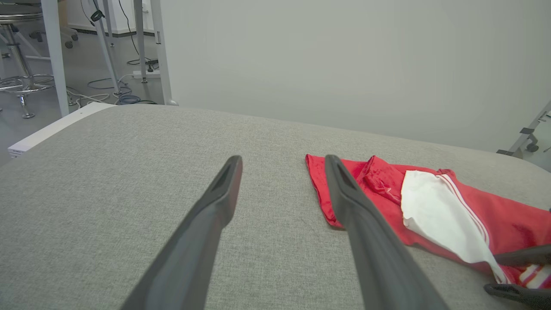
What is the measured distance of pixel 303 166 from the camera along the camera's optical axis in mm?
316

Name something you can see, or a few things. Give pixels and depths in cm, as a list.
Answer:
- garment [379,185]: 27.8 cm
- plain grey wall [344,65]: 59.4 cm

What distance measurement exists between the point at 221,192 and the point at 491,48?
2.602 ft

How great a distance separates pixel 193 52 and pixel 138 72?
1247mm

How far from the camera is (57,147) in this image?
0.297 meters

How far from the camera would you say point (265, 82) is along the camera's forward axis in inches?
25.50

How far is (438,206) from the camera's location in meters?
0.266

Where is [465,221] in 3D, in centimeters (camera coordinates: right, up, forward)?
(23.2, -8.9, 24.5)

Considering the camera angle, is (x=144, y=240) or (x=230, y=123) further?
(x=230, y=123)

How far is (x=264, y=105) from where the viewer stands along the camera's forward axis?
69.2 centimetres

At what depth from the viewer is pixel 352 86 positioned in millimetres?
625

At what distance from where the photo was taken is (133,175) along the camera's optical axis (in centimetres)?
26.0

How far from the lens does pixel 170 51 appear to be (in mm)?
631

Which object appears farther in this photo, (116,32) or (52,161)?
(116,32)

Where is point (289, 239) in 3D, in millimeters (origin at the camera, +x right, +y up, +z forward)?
(16, -95, 217)

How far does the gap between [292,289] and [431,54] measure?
26.26 inches

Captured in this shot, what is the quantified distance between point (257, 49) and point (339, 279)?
0.582 metres
